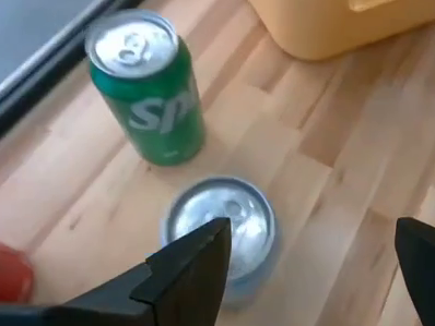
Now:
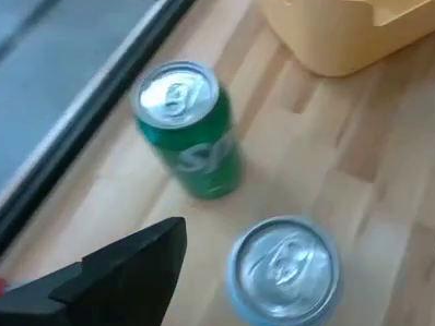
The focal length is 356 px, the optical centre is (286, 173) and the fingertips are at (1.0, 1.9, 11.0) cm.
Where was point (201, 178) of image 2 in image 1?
[155, 139]
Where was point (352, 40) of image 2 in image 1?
[325, 22]
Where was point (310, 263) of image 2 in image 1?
[247, 221]
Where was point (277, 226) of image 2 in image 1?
[219, 184]
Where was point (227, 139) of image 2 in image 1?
[184, 100]
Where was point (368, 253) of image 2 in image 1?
[319, 234]
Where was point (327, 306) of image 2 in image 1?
[259, 269]
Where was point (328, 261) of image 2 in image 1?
[265, 222]
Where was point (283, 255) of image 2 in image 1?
[221, 212]
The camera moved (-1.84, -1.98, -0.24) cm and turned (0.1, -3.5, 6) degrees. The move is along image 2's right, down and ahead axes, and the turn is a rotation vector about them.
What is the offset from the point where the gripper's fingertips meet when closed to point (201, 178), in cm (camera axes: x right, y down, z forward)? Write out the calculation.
Match in image 1: (155, 139)
Lens distortion: small
Corrected for the turn = (155, 139) rotated by (-0.1, 3.5, -6) degrees = (176, 153)
Shift in x = 176 - 201 = -25 px
Pixels from centre = 176 - 286 = -110 px
Depth = (focal length × move right - pixels from centre × move ahead) / shift = (356 × (-1.84) - (-110) × (-0.24)) / (-25) = (-655.04 - 26.4) / (-25) = -681.44 / (-25) = 27.3 cm
Right of the camera = (x - centre x) × depth / focal length = (201 - 286) × 27.3 / 356 = -6.5 cm
Down from the camera = (y - centre y) × depth / focal length = (178 - 173) × 27.3 / 356 = 0.4 cm
Offset = (right, down, depth) - fingertips = (-6.5, 0.4, 27.3) - (1.0, 1.9, 11.0) = (-7.5, -1.5, 16.3) cm
If I closed now, would that point be between the fingertips? no
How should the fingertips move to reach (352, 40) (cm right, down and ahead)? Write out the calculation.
Match in image 1: (325, 22)
Lens distortion: small
Corrected for the turn = (325, 22) rotated by (-0.1, 3.5, -6) degrees = (331, 17)
Shift in y = 17 - 40 = -23 px
Pixels from centre = 17 - 173 = -156 px
Depth = (focal length × move down - pixels from centre × move ahead) / shift = (356 × (-1.98) - (-156) × (-0.24)) / (-23) = (-704.88 - 37.44) / (-23) = -742.32 / (-23) = 32.3 cm
Right of the camera = (x - centre x) × depth / focal length = (352 - 286) × 32.3 / 356 = 6.0 cm
Down from the camera = (y - centre y) × depth / focal length = (40 - 173) × 32.3 / 356 = -12.1 cm
Offset = (right, down, depth) - fingertips = (6.0, -12.1, 32.3) - (1.0, 1.9, 11.0) = (5.0, -14.0, 21.3) cm
If I closed now, would that point be between the fingertips? no
